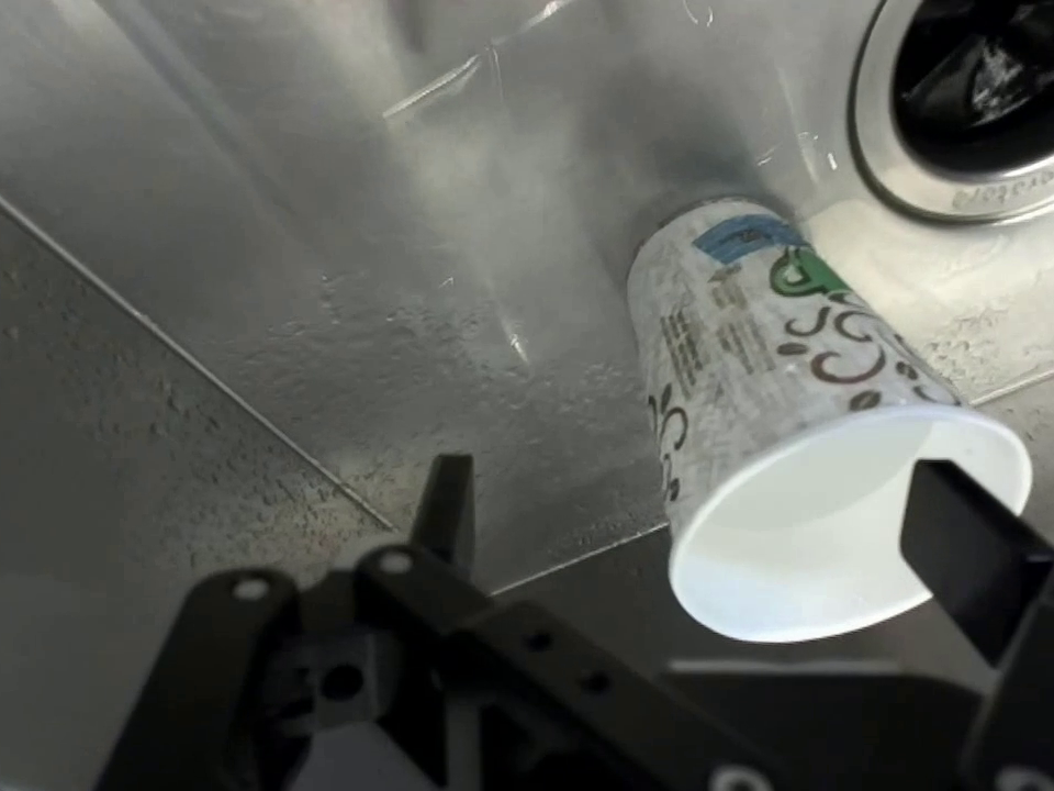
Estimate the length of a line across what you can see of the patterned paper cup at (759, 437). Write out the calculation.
Actual size ≈ 11.2 cm
Endpoints: (634, 321), (928, 594)
Apparent size = sqrt((928 - 634)^2 + (594 - 321)^2) = 401 px
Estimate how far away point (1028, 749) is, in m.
0.073
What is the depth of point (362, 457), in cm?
31.1
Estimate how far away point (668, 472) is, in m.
0.205
